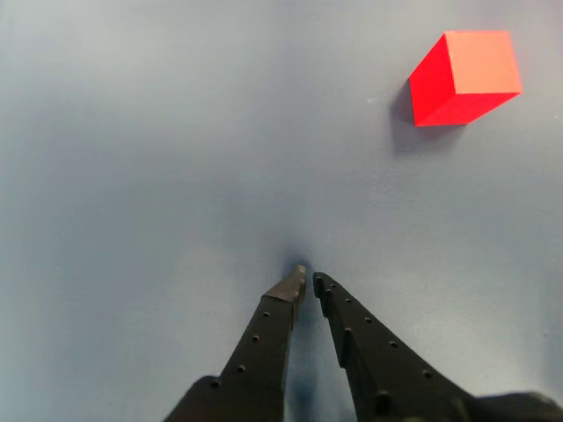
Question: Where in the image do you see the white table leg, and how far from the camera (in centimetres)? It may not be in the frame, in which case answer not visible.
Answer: not visible

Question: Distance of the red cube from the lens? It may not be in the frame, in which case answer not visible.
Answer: 9.8 cm

